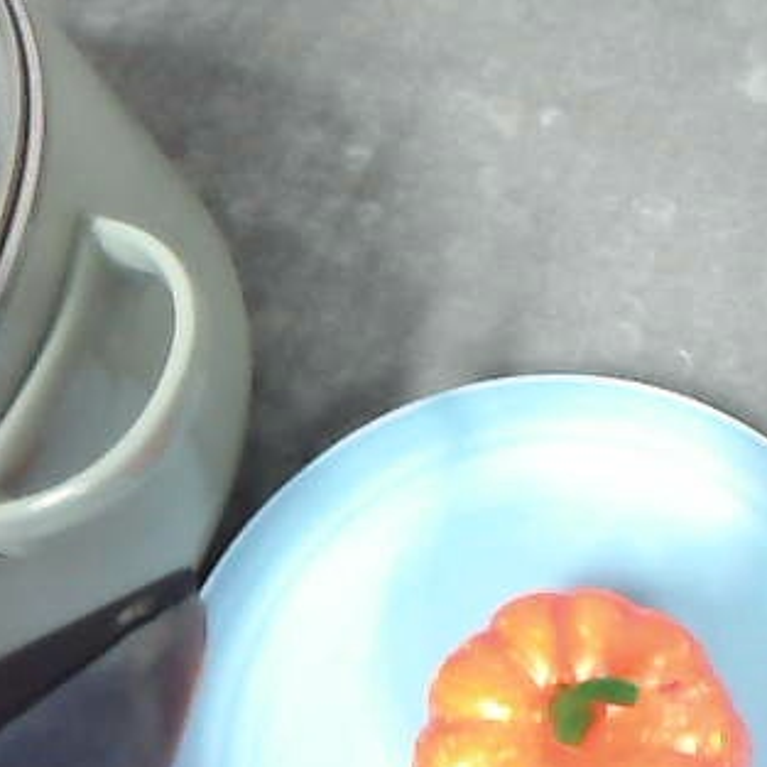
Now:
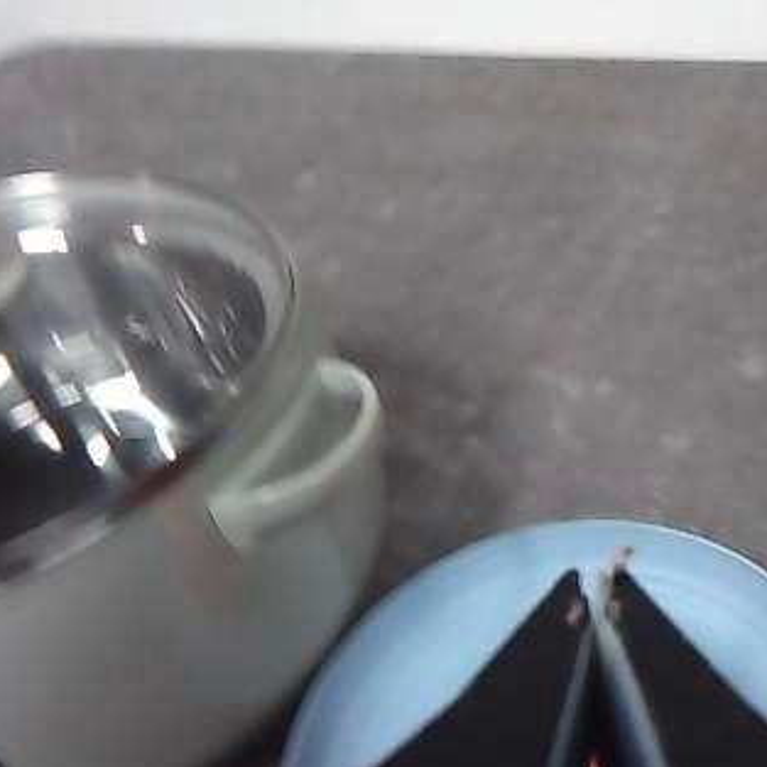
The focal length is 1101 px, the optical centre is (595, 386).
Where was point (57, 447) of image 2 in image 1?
out of view
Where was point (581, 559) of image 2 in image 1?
[536, 422]
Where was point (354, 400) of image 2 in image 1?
[162, 286]
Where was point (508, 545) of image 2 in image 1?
[432, 408]
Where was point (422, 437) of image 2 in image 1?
[295, 200]
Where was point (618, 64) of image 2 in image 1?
out of view
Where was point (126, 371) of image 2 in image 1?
out of view
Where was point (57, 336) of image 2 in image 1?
out of view
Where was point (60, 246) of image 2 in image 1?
out of view
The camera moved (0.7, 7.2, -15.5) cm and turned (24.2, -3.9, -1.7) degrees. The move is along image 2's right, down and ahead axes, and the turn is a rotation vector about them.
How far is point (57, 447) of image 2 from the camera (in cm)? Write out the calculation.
In image 1: out of view, so can't triangulate
Depth by eye ≈ 48.3 cm
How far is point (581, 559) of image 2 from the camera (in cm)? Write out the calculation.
In image 1: (536, 422)
Lens distortion: small
With the camera's turn undone = (536, 422) rotated by (-24.2, 3.9, 1.7) degrees = (601, 924)
Parallax in y = 924 - 559 = 365 px
Pixels from centre = 924 - 386 = 538 px
Depth = (focal length × move down - pixels from centre × move ahead) / parallax = (1101 × 7.2 - 538 × (-15.5)) / 365 = (7927.2 - (-8339)) / 365 = 16266.2 / 365 = 44.6 cm
